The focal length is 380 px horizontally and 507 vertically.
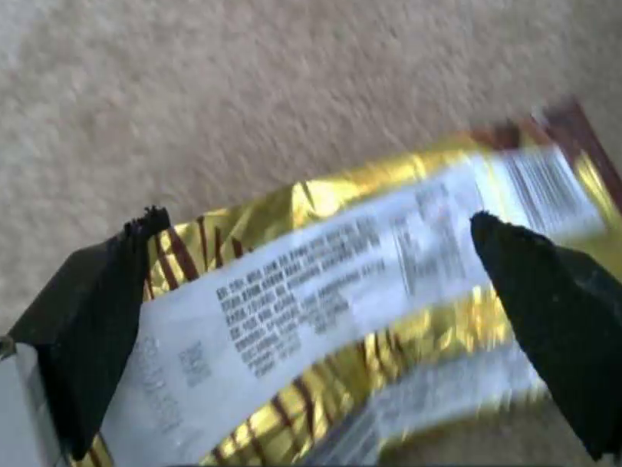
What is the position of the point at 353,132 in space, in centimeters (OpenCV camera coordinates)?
(1.7, -3.1, 15.2)

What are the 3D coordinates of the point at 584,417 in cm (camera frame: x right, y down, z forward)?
(6.1, 3.1, 8.6)

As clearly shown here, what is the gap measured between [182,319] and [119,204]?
42mm

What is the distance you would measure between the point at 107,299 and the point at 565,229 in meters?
0.159

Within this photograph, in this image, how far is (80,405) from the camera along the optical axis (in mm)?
74

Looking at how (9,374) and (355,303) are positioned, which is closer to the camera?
(9,374)

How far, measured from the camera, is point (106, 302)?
86 mm

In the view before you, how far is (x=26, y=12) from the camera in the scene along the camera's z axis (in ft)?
0.482

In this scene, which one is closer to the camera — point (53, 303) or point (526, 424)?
point (53, 303)

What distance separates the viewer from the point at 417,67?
16.8 cm

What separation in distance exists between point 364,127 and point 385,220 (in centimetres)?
3.4

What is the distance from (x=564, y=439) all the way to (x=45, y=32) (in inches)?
8.84

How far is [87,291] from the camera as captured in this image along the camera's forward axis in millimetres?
79

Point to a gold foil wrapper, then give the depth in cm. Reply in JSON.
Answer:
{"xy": [353, 283], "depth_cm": 12.9}

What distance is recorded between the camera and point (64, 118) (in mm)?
135

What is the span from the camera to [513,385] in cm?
13.1

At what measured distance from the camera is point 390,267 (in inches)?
5.24
